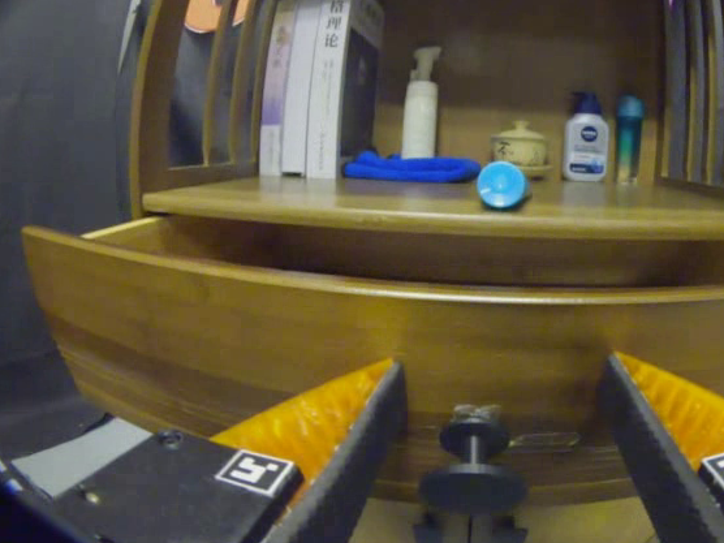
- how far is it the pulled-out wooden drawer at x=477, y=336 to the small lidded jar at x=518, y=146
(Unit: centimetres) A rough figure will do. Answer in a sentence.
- A string stretched from the pulled-out wooden drawer at x=477, y=336 to the small lidded jar at x=518, y=146 would measure 39cm.
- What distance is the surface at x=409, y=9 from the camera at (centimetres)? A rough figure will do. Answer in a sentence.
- Seen from the camera, the surface at x=409, y=9 lies at a depth of 49cm.
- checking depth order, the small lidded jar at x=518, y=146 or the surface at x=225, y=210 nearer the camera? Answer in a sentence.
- Comparing the small lidded jar at x=518, y=146 and the surface at x=225, y=210, the smaller distance from the camera belongs to the surface at x=225, y=210.
